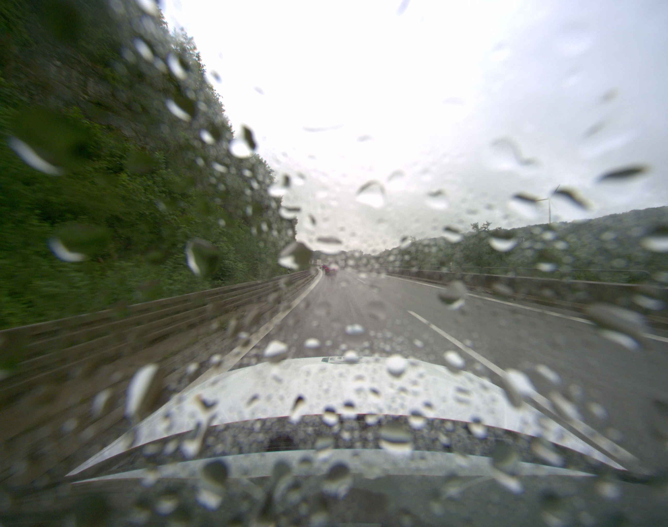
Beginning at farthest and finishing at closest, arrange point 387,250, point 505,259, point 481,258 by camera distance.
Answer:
point 387,250 > point 481,258 > point 505,259

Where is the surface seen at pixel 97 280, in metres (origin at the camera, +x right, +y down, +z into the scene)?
(-4.40, 0.33, 4.56)

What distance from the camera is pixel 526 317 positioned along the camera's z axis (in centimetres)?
681

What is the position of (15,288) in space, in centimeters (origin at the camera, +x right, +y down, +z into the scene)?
(-453, 37, 350)

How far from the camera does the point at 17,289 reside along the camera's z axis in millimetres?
3284

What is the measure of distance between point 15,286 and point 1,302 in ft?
0.96

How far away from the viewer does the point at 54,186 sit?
422 centimetres

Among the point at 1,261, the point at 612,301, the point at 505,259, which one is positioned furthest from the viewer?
the point at 505,259

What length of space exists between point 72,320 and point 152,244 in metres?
5.24

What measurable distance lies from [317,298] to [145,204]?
7013mm

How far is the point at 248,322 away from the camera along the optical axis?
648 centimetres

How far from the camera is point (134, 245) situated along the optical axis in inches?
286

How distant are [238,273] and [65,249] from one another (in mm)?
5175

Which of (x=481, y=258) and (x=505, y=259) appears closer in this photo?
(x=505, y=259)

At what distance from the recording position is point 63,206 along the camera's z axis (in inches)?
203

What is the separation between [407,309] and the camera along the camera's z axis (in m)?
8.24

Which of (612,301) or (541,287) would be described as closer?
(612,301)

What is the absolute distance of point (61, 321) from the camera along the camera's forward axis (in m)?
3.39

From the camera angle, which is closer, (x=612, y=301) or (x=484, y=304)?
(x=612, y=301)

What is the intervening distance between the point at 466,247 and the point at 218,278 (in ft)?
115

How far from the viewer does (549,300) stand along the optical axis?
9.09 metres

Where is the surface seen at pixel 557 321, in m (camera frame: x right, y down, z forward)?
(5.61, 1.49, 6.40)

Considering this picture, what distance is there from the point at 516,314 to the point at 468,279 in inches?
319
